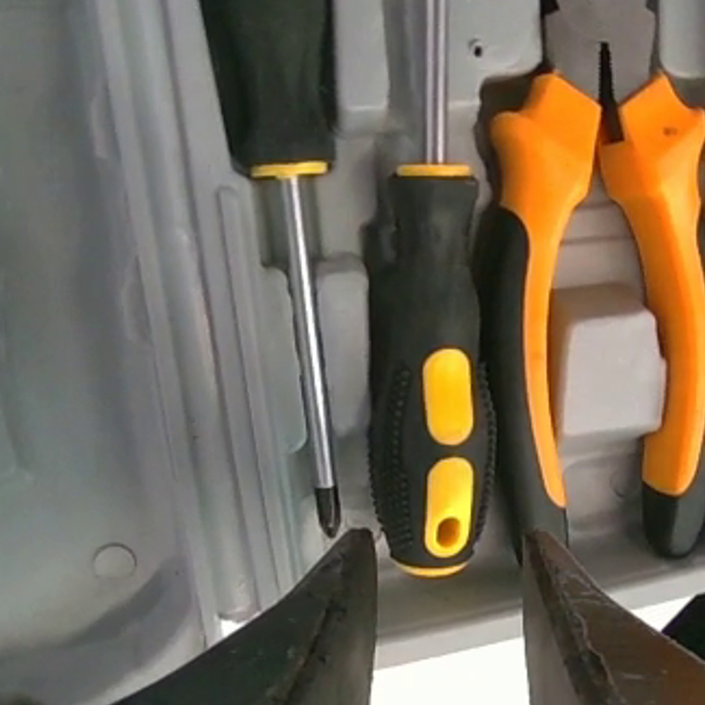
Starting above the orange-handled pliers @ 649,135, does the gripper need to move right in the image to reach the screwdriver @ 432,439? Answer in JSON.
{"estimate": "no"}
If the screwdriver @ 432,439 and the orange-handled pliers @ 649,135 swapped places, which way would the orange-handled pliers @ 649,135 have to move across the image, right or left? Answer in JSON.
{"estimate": "left"}
